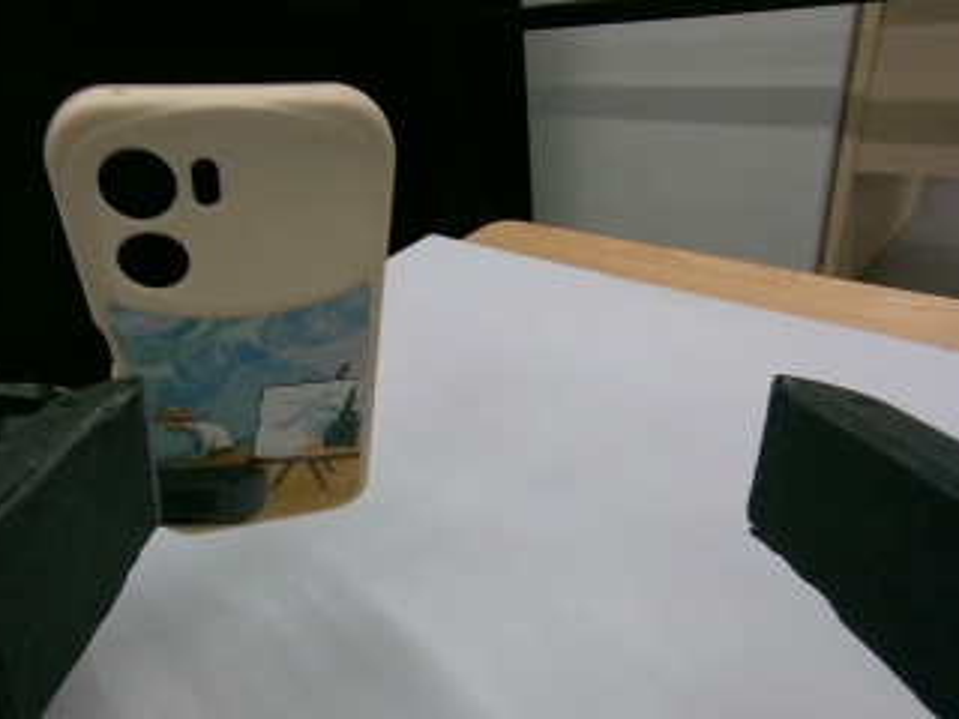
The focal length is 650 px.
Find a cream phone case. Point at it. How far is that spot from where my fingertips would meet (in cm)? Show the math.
Where the fingertips would meet: pixel (445, 396), depth ≈ 11.2 cm
Cream phone case: pixel (226, 235), depth ≈ 16.7 cm
Ahead = object depth − fingertip depth = 16.7 − 11.2 = 5.5 cm
Right of the fingertips ≈ -5.2 cm
Down from the fingertips ≈ -3.8 cm
Distance = √(ahead² + right² + down²) = √(5.5² + (-5.2)² + (-3.8)²) = 8.5 cm
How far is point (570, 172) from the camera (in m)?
1.72
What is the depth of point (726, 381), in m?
0.37
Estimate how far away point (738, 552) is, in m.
0.28
